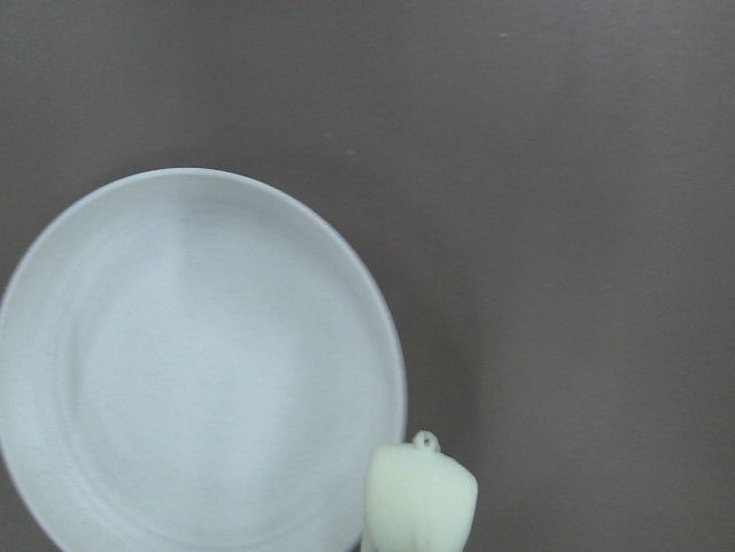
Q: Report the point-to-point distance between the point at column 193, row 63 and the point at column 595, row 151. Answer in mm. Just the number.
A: 199
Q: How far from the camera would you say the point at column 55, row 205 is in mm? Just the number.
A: 282
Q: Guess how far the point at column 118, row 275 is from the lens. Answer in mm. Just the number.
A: 269
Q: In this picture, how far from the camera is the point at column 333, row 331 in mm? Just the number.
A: 252
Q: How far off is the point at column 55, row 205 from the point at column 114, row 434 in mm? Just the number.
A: 124
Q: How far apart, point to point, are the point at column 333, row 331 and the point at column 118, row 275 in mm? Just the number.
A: 115
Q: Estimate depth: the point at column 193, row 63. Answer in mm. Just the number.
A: 269
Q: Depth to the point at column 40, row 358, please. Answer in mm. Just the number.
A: 267
